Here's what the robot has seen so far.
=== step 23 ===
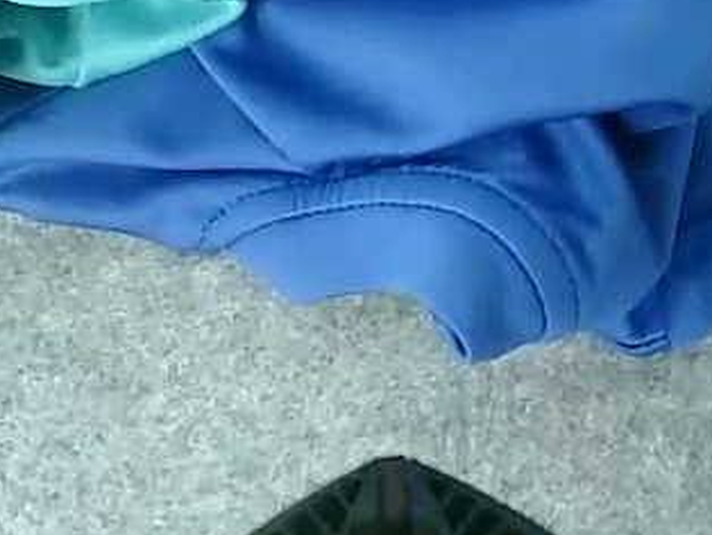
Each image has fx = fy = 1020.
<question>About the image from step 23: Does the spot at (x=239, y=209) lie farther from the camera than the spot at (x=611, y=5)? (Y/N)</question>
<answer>Y</answer>
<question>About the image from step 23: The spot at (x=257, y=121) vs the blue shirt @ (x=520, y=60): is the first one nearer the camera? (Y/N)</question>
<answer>N</answer>
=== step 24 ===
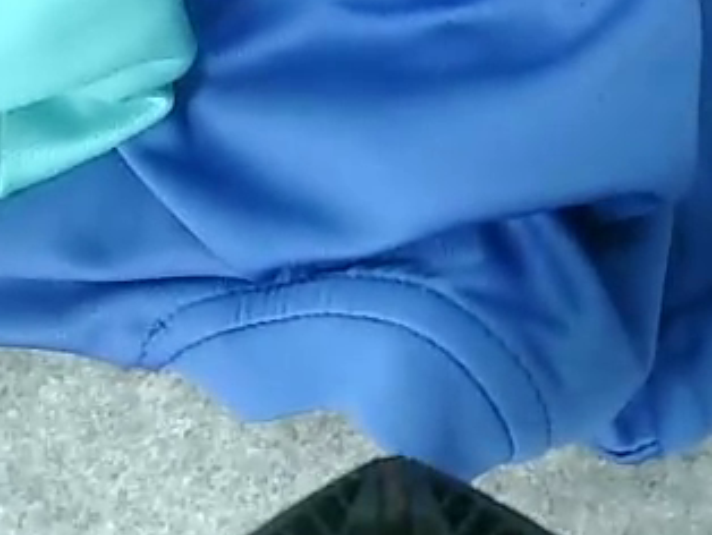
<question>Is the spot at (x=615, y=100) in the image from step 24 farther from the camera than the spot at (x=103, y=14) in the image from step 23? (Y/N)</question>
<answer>N</answer>
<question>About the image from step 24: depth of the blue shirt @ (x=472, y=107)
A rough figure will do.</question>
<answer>161 millimetres</answer>
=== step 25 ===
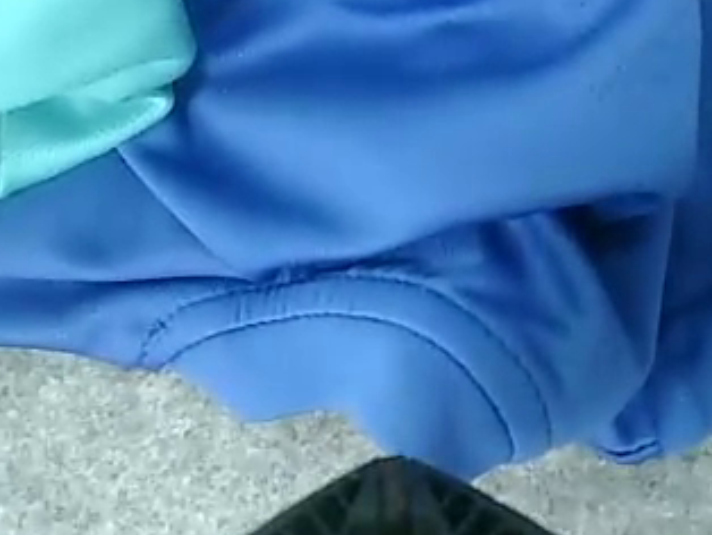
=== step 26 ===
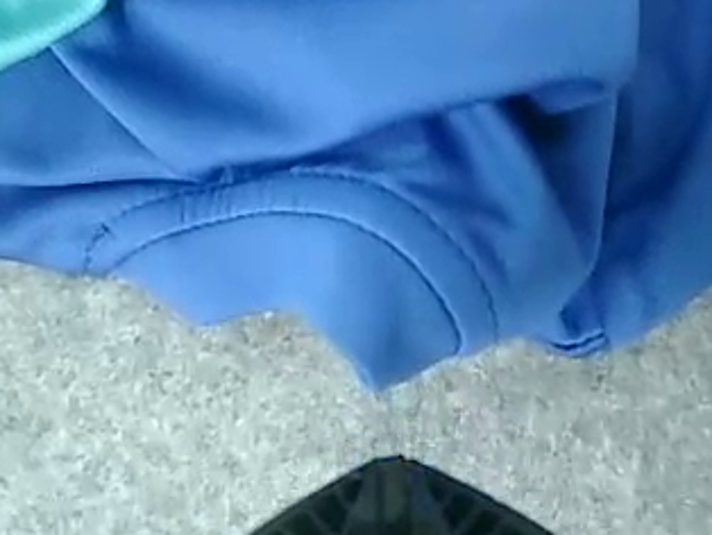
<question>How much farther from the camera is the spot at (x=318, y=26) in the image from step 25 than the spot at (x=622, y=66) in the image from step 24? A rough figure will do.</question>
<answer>41 millimetres</answer>
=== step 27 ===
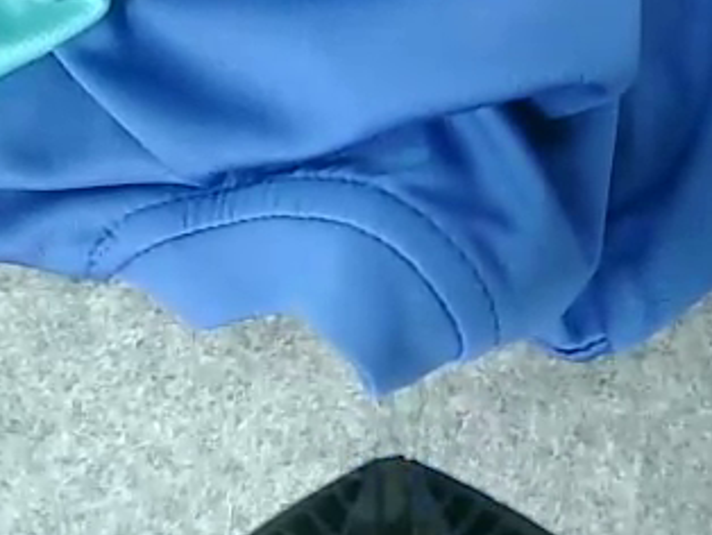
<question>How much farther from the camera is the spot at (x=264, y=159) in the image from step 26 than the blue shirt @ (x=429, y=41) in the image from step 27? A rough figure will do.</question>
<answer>24 millimetres</answer>
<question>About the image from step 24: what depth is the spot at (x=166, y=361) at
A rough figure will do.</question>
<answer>208 millimetres</answer>
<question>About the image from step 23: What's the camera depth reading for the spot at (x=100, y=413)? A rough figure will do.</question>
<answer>250 millimetres</answer>
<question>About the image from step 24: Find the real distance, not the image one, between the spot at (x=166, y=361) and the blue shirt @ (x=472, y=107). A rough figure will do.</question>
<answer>85 millimetres</answer>
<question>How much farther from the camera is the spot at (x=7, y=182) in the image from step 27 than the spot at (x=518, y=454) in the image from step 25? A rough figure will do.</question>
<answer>47 millimetres</answer>
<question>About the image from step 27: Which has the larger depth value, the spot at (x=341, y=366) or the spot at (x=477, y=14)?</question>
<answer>the spot at (x=341, y=366)</answer>
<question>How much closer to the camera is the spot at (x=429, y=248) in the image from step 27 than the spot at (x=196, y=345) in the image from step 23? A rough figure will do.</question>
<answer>87 millimetres</answer>
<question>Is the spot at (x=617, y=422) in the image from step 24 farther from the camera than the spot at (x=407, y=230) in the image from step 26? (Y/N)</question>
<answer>Y</answer>
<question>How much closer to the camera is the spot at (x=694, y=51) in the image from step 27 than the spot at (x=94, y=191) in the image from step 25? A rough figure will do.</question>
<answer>31 millimetres</answer>
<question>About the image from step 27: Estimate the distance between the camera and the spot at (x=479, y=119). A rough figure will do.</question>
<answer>161 millimetres</answer>
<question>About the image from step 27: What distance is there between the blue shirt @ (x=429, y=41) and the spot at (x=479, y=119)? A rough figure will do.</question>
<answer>14 millimetres</answer>
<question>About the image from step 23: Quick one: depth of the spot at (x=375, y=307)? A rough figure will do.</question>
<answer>231 millimetres</answer>
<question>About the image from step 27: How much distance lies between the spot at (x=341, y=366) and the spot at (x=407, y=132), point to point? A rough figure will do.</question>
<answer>62 millimetres</answer>
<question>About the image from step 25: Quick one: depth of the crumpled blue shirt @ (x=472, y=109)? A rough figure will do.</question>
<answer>161 millimetres</answer>
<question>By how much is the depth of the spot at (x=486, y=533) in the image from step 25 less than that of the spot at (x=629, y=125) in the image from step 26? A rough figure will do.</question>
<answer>64 millimetres</answer>
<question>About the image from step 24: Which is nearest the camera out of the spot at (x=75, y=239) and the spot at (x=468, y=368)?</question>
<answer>the spot at (x=468, y=368)</answer>
